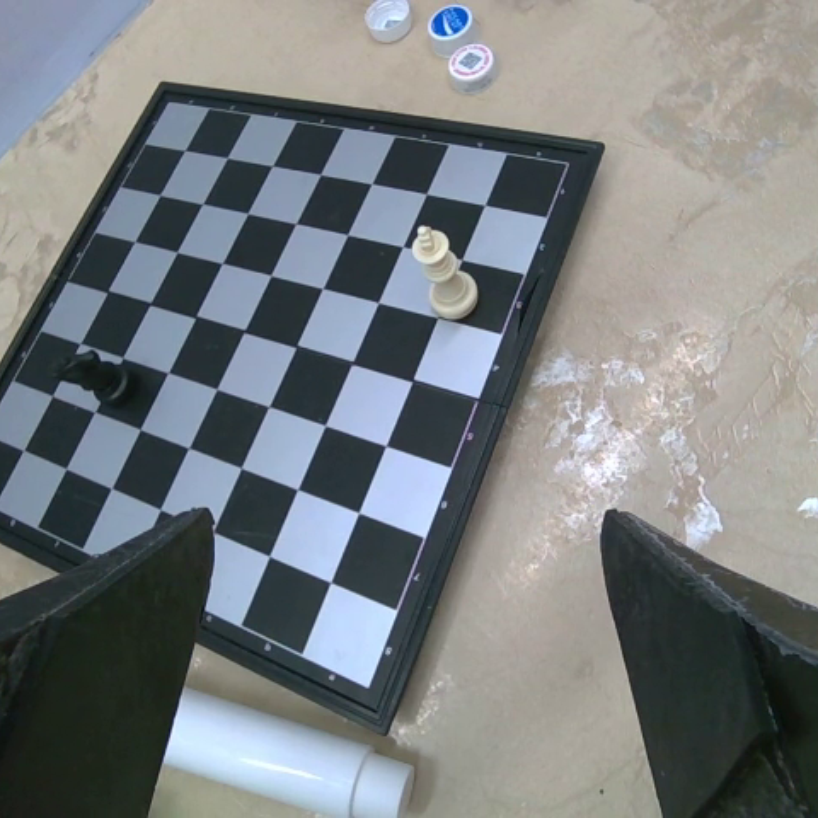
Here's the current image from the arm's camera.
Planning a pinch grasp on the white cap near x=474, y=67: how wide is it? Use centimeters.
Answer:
3.0 centimeters
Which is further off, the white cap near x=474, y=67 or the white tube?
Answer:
the white cap
